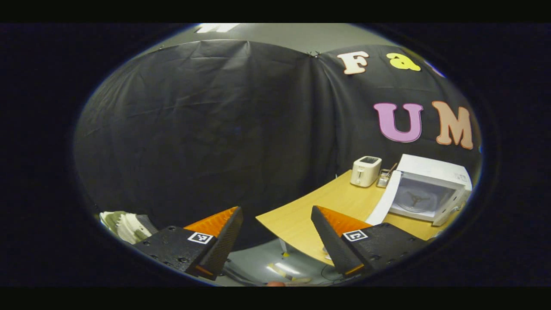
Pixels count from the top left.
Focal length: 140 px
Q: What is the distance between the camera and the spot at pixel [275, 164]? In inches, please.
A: About 28.6 inches
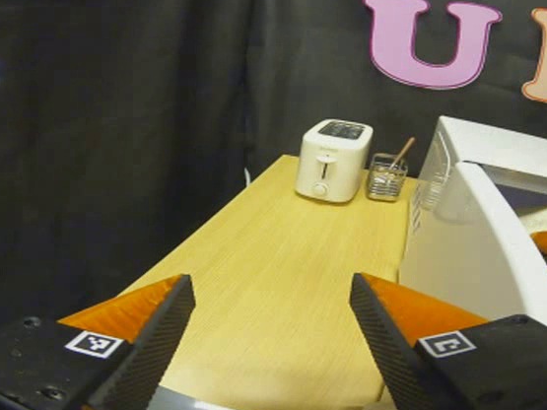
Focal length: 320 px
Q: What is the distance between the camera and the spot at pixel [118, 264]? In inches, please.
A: About 23.3 inches
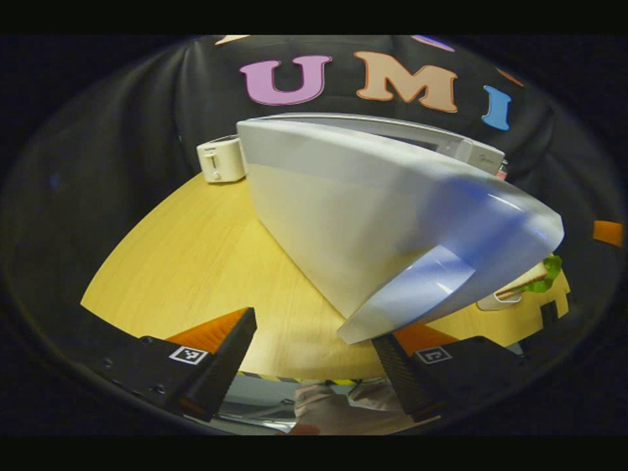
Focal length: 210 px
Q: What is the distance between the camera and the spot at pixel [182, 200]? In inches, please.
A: About 18.7 inches
